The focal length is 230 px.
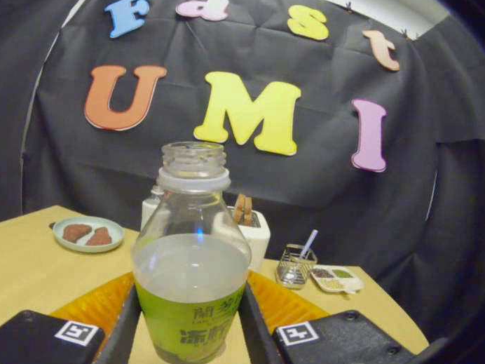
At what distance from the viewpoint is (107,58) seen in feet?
2.17

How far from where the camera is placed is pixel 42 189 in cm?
64.5

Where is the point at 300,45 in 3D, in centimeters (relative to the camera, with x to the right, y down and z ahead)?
(27.8, -62.1, 73.5)

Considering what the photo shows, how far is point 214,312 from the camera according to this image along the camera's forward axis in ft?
0.30

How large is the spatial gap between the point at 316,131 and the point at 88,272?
0.83 meters

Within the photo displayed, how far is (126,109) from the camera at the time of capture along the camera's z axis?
680mm

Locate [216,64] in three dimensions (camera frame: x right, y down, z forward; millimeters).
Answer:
(-71, -490, 713)

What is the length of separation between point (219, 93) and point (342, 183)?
555 mm

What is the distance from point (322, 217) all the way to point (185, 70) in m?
0.77

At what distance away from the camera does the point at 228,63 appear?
2.356 ft

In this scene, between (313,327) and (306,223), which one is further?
(306,223)

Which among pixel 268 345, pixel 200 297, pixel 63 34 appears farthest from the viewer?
pixel 63 34

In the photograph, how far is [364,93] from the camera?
74.1 cm

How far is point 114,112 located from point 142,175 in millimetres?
287

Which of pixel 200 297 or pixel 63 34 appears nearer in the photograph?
pixel 200 297

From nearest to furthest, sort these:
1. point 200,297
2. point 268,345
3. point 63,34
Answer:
point 268,345
point 200,297
point 63,34

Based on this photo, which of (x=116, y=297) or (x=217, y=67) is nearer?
(x=116, y=297)

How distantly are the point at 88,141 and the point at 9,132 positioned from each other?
411 millimetres

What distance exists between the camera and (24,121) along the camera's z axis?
577 millimetres

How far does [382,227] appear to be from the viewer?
0.77 m

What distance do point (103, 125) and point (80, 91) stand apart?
0.22 metres

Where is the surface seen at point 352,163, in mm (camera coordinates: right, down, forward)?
(407, -73, 747)

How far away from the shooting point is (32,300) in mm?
202
